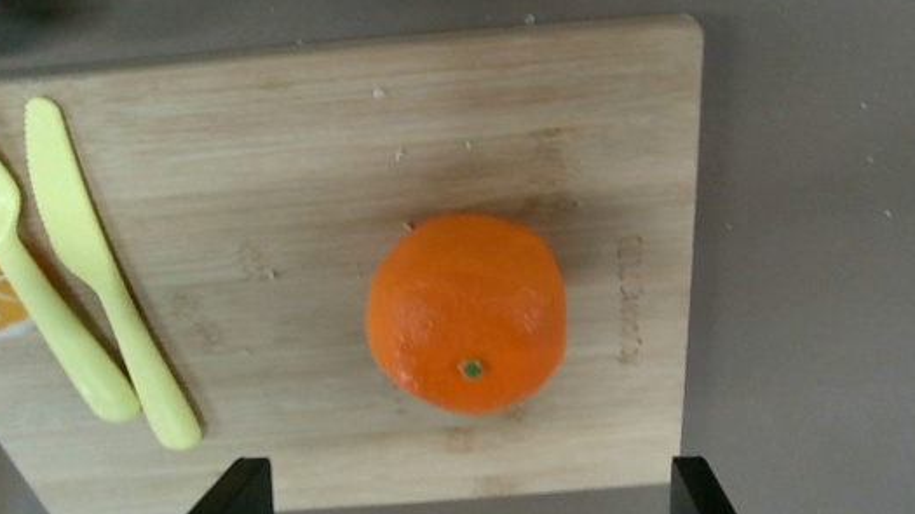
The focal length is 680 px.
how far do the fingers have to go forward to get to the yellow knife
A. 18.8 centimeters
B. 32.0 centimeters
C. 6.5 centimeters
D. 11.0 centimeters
D
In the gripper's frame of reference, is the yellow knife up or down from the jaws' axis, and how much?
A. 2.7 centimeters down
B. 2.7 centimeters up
B
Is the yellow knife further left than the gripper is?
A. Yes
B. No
A
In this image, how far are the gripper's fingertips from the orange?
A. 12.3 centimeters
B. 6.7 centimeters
B
